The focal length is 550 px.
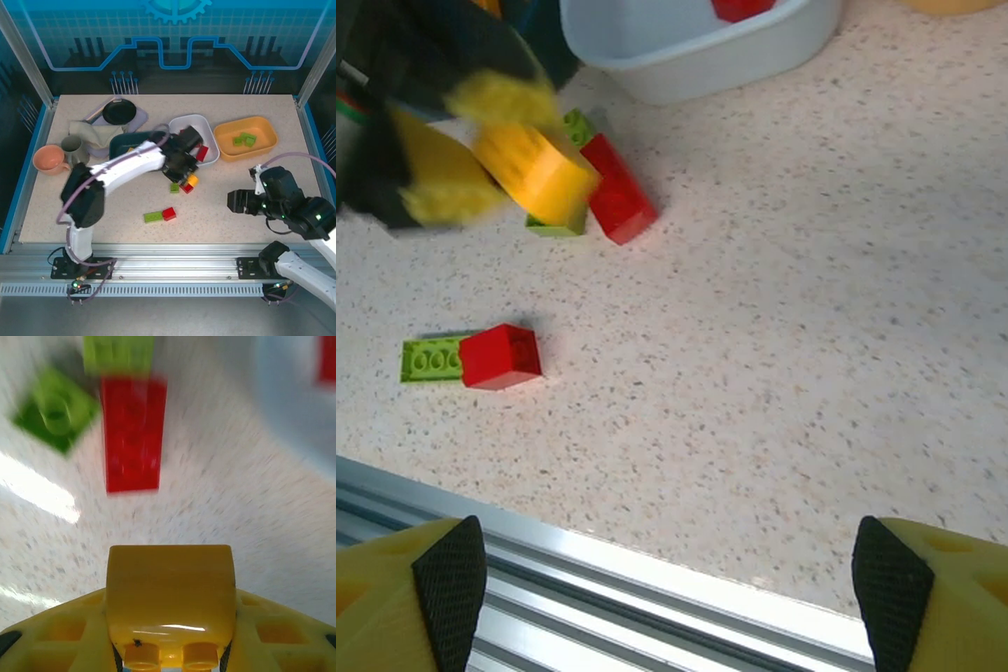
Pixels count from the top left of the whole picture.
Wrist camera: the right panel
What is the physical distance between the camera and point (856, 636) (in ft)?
0.889

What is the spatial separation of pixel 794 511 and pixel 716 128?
0.231 m

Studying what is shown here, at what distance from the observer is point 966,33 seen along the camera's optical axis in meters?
0.295

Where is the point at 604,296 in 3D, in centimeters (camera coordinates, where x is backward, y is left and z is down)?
(-35.2, 4.4, -2.6)

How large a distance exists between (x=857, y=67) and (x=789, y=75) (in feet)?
0.128

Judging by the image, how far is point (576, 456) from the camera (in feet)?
1.120

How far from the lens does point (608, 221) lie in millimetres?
332

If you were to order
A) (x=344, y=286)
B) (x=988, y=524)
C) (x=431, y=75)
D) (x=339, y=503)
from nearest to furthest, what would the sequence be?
(x=431, y=75) → (x=988, y=524) → (x=339, y=503) → (x=344, y=286)

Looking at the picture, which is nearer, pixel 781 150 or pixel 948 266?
pixel 948 266

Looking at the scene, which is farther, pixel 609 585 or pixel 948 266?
pixel 609 585

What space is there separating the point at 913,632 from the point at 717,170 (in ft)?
0.982

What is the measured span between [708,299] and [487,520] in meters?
0.207

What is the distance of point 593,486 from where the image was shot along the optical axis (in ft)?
1.097

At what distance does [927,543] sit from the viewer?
7.8 centimetres

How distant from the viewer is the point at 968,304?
27.5cm

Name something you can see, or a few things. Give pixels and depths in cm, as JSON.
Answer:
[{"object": "red cube", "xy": [500, 356], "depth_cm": 33.6}, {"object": "long green brick", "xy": [431, 360], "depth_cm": 38.1}]

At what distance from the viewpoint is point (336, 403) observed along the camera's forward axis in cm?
42.6

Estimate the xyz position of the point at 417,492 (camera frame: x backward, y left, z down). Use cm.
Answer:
(-38.7, 18.3, 11.2)
